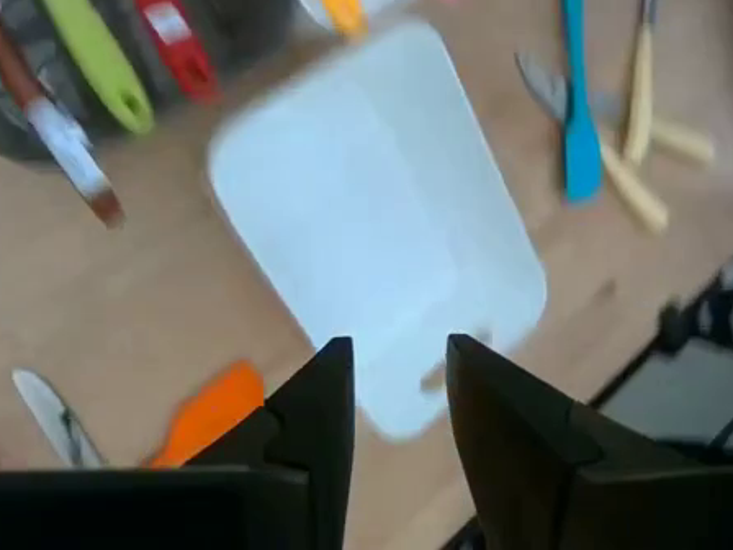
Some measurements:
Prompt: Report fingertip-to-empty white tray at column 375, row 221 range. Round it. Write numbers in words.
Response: Twenty-five centimetres.

